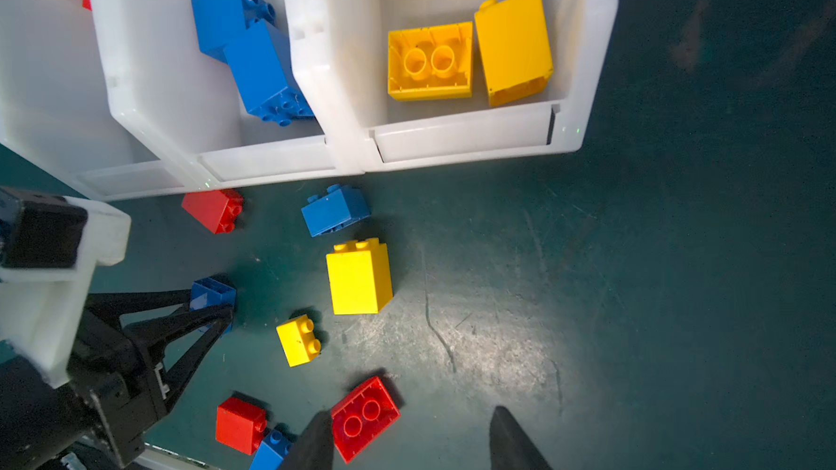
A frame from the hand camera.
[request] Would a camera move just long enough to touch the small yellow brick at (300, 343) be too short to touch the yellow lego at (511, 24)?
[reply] no
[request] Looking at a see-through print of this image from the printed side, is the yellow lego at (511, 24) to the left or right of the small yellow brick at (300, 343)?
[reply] right
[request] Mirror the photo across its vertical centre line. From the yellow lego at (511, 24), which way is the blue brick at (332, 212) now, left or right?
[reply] right
